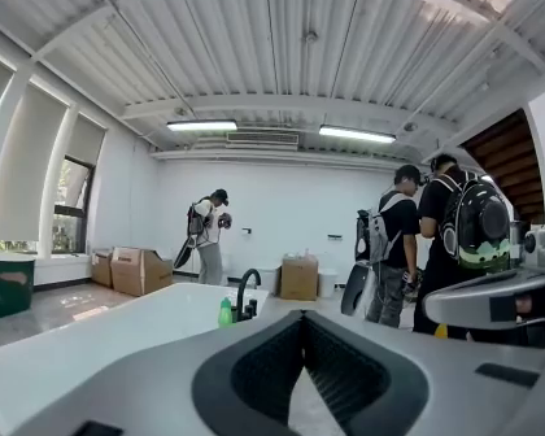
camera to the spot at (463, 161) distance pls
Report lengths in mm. It's roughly 2651 mm from the lens.
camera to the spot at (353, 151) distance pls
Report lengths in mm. It's roughly 3633 mm from the lens.
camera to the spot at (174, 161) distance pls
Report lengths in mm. It's roughly 4118 mm from the lens.
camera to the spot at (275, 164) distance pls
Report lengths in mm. It's roughly 3849 mm from the lens.
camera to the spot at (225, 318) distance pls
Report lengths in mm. It's roughly 509 mm from the lens.
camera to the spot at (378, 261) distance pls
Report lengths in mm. It's roughly 1217 mm from the lens.
